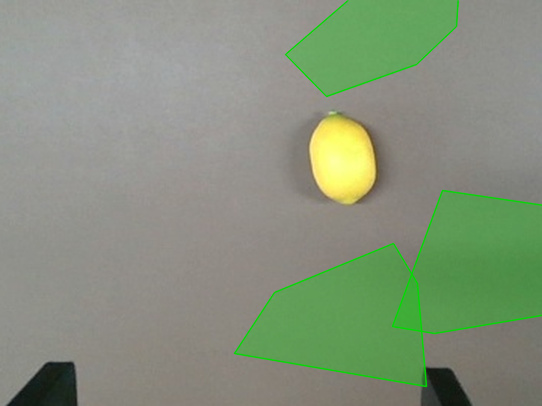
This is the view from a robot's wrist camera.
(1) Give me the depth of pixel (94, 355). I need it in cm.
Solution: 66.4 centimeters
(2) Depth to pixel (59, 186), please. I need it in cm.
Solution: 64.2 centimeters
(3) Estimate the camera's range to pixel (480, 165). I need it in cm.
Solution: 59.8 centimeters
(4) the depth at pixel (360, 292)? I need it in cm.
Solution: 62.7 centimeters
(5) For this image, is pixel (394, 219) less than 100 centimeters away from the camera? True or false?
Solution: True
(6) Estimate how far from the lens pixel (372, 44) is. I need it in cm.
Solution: 59.2 centimeters
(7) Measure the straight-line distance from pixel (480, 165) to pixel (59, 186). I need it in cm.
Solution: 45.0 centimeters
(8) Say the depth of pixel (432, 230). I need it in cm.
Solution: 61.2 centimeters
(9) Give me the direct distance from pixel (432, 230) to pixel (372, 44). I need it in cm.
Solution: 20.3 centimeters
